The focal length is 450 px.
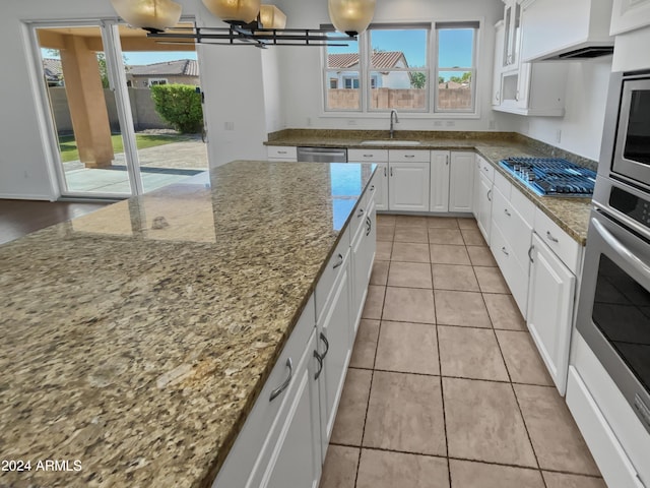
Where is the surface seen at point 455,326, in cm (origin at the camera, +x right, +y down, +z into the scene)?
(82, 52, 283)

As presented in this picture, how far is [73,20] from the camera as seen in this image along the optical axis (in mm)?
5777

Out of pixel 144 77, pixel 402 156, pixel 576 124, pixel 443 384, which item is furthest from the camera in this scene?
pixel 144 77

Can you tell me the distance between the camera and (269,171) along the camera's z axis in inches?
122

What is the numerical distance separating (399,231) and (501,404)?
285 centimetres

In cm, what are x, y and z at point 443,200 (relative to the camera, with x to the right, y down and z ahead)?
(136, -50, 515)

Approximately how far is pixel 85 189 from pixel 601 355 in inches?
267

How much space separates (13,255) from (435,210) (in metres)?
4.39

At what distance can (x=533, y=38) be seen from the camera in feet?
10.3

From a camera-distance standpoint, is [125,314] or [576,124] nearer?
[125,314]

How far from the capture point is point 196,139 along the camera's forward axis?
6.11 metres

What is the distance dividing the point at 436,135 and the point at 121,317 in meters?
5.14

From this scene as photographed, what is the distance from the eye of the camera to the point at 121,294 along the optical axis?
1188mm

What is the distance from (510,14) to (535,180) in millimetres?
2311

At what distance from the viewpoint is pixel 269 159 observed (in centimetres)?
536

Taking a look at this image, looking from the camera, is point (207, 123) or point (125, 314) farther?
point (207, 123)

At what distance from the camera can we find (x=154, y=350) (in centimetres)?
91

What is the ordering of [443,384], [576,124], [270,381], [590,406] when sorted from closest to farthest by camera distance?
[270,381] < [590,406] < [443,384] < [576,124]

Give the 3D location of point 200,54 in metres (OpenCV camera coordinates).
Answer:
(-1.46, -2.23, 5.28)

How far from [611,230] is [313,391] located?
44.9 inches

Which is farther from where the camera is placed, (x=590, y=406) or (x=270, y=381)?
(x=590, y=406)

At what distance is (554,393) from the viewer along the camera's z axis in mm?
2162

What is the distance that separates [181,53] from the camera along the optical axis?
227 inches
